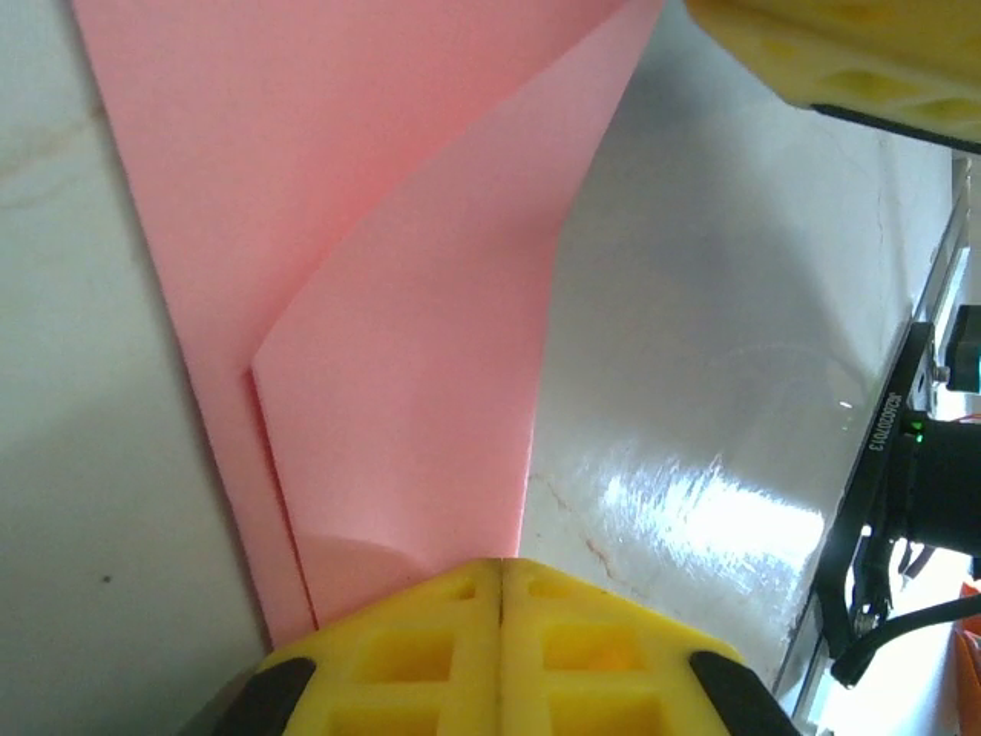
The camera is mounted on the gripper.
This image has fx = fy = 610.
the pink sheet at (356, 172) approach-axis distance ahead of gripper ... 1.0 cm
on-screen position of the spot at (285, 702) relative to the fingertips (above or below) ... below
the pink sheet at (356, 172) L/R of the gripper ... left
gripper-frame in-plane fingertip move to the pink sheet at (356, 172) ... 1.9 cm to the left, 6.1 cm up
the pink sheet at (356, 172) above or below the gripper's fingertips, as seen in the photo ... above
